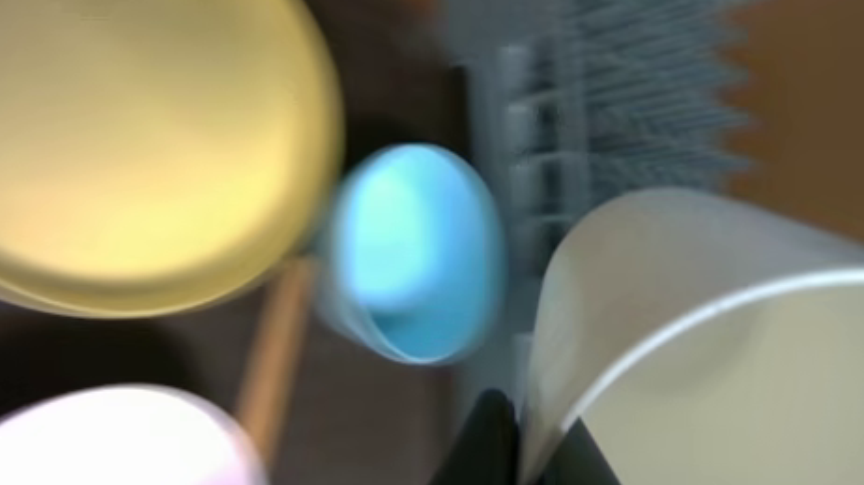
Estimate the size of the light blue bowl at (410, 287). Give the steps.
Real size ~ 12.2 cm
Edge pixels: (403, 362), (426, 146)
Apparent size = sqrt((426 - 403)**2 + (362 - 146)**2) = 217 px
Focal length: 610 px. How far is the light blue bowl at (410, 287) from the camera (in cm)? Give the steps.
Distance = focal length * real size / apparent size = 610 * 12.2 / 217 = 34.3 cm
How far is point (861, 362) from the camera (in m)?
0.132
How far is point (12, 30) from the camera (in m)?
0.231
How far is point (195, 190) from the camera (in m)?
0.280
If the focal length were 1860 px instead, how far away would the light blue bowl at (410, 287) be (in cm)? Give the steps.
Distance = focal length * real size / apparent size = 1860 * 12.2 / 217 = 104.6 cm
